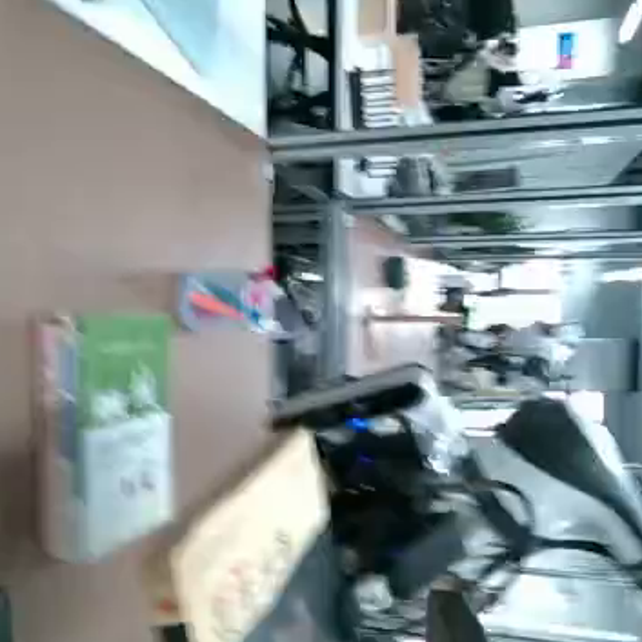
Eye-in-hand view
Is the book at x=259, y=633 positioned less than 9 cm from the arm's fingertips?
no
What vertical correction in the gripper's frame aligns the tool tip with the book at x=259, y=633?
8.0 cm down
